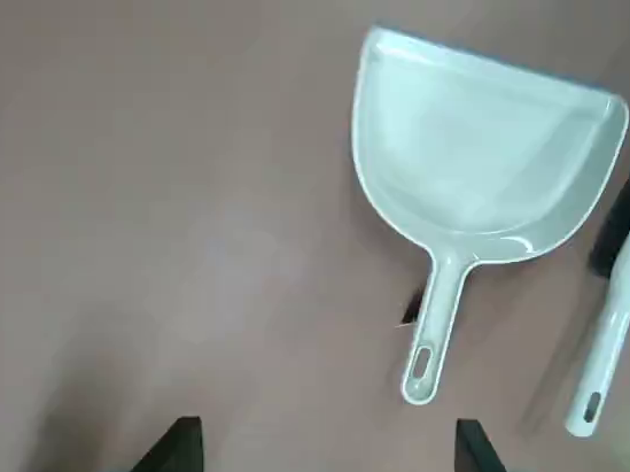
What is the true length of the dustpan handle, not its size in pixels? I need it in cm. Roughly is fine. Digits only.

13

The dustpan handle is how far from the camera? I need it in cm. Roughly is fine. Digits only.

38

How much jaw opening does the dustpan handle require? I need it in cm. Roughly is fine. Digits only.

3

